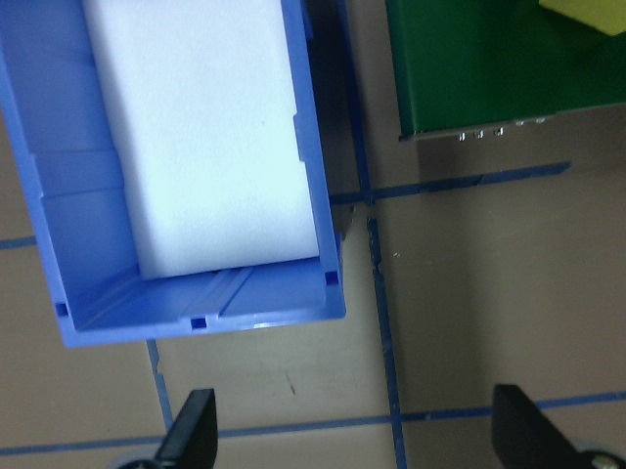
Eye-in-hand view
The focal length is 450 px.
Looking through the camera, the blue bin at (58, 226) is about 31 cm away.
In this image, the depth of the point at (575, 194) is roughly 41 cm.
Of the point at (205, 449) and the point at (189, 294), the camera is closer to the point at (205, 449).
The picture puts the point at (436, 140) at a depth of 41 cm.
The distance separating the point at (575, 194) and the blue bin at (58, 226) is roughly 42 cm.
